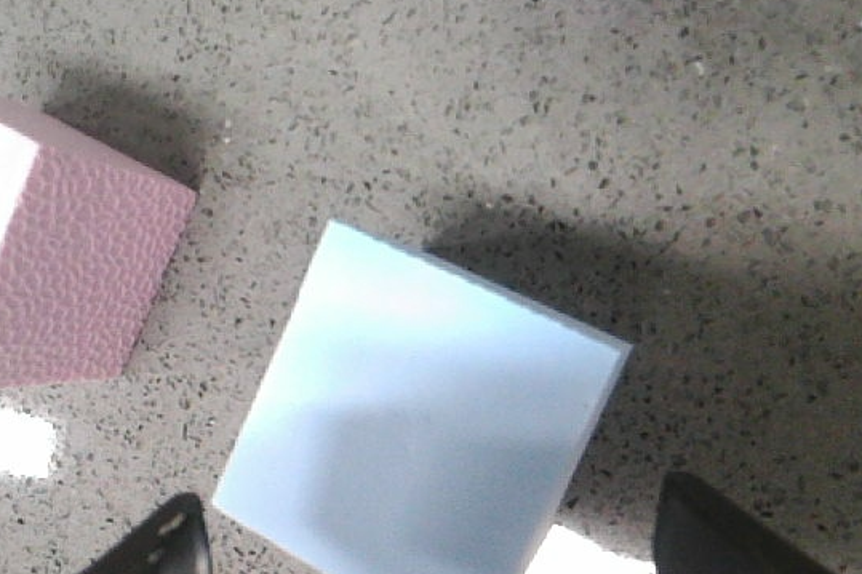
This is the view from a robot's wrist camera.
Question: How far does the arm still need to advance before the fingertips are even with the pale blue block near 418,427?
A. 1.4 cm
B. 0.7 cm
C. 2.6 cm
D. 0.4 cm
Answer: C.

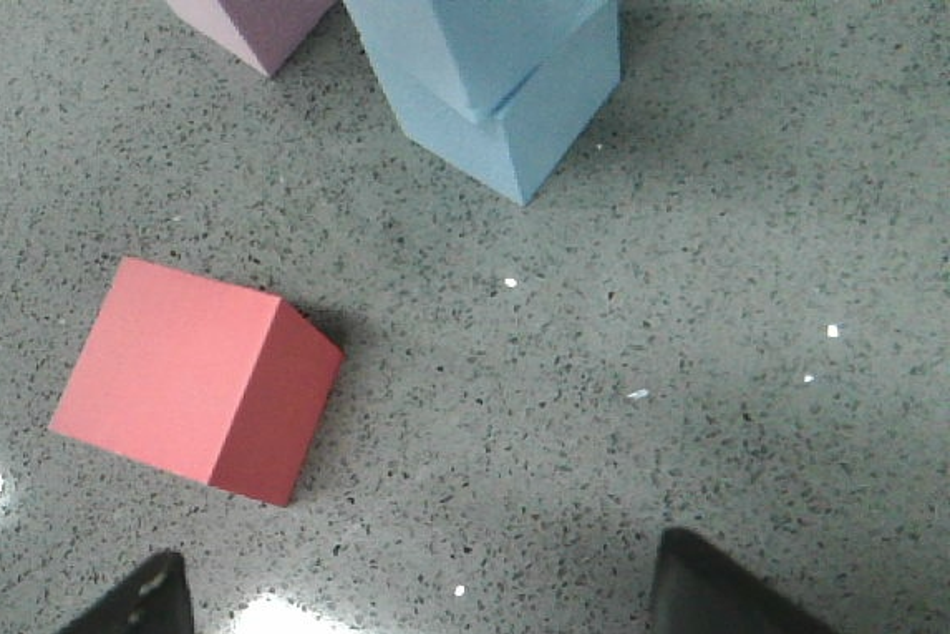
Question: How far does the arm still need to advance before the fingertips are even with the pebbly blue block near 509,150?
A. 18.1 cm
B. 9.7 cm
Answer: A.

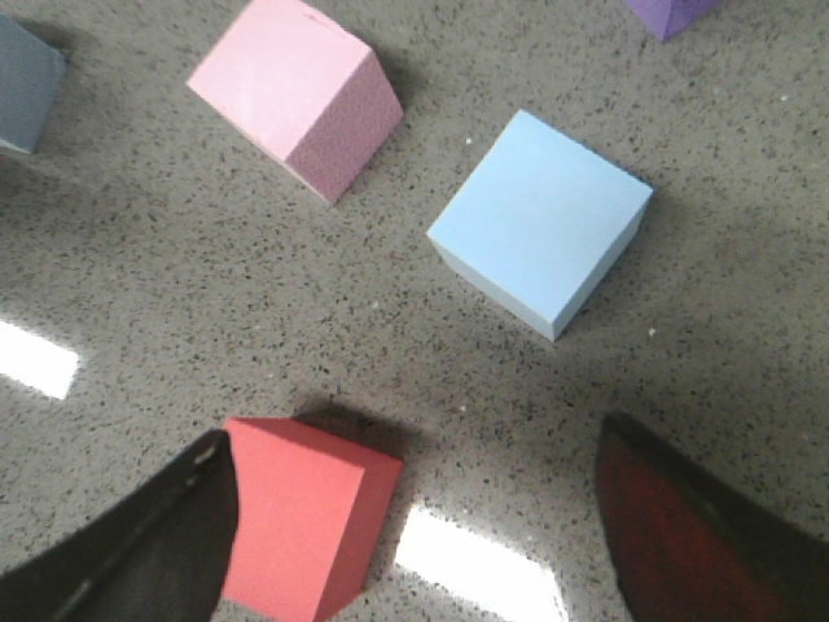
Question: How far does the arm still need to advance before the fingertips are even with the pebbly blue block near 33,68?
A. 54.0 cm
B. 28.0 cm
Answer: B.

